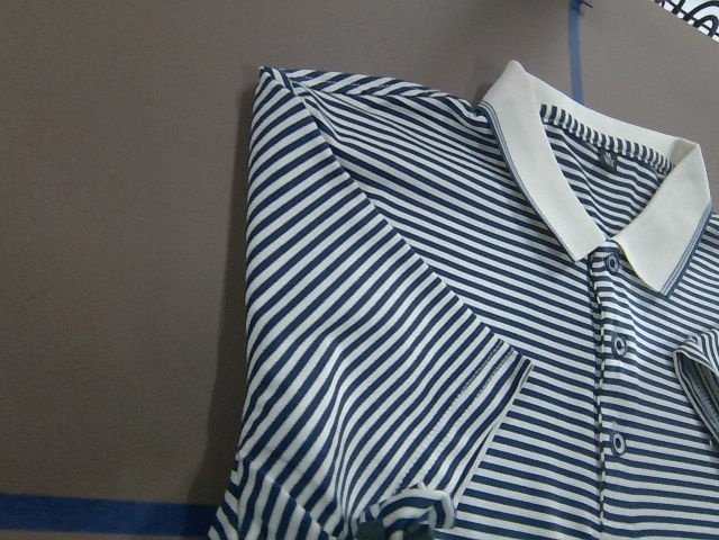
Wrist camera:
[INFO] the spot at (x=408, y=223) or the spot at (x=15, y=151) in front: The spot at (x=15, y=151).
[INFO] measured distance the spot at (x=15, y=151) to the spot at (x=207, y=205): 0.068 m.
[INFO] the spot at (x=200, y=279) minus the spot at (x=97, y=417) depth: 0.029 m.
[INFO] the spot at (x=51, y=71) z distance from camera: 0.198 m.
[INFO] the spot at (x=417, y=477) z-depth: 0.210 m.
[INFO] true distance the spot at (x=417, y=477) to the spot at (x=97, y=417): 0.121 m.
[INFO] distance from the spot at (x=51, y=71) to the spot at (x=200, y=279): 0.097 m.
